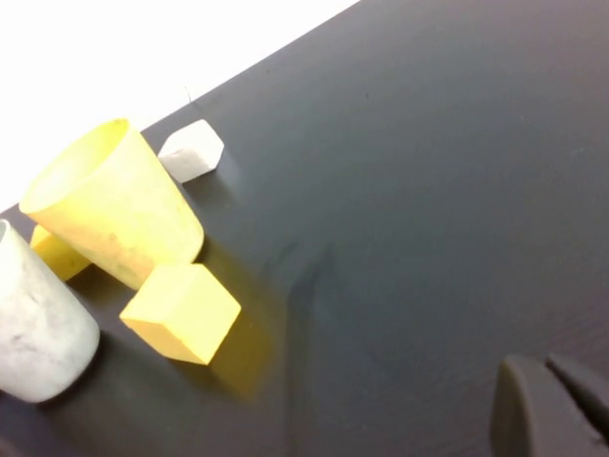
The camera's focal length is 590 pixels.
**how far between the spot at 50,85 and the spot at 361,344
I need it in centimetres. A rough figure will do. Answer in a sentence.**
The actual distance between the spot at 50,85 and the spot at 361,344 is close to 44 centimeters.

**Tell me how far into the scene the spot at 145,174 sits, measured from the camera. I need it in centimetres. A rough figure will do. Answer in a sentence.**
The range from the camera to the spot at 145,174 is 31 centimeters.

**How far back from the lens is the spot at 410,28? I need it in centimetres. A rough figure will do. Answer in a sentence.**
Measured from the camera, the spot at 410,28 is 41 centimeters away.

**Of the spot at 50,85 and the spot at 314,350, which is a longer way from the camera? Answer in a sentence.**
In this photo, of the spot at 50,85 and the spot at 314,350, the more distant one is the spot at 50,85.

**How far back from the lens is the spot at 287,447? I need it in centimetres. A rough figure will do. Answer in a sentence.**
Seen from the camera, the spot at 287,447 lies at a depth of 22 centimeters.

